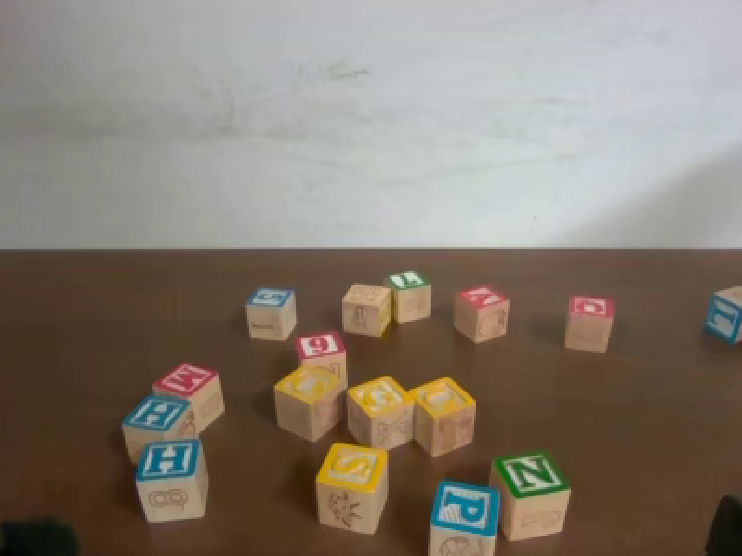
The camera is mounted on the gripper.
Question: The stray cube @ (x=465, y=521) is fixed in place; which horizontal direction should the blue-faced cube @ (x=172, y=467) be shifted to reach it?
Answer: right

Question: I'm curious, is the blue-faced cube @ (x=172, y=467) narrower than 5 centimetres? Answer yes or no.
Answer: yes

